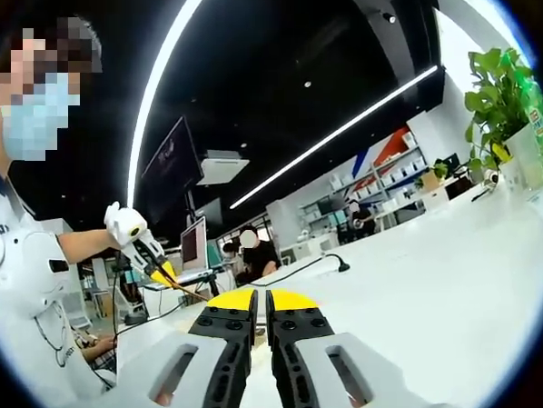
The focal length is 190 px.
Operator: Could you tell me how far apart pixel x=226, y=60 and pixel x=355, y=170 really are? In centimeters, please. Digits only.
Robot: 427.1
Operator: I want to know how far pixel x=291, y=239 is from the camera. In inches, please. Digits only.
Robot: 220.1
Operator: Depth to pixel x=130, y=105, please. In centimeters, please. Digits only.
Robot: 171.7
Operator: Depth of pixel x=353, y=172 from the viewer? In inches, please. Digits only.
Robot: 193.0
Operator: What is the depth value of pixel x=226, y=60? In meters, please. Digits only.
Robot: 1.777
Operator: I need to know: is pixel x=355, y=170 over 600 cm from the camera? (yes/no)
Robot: No.
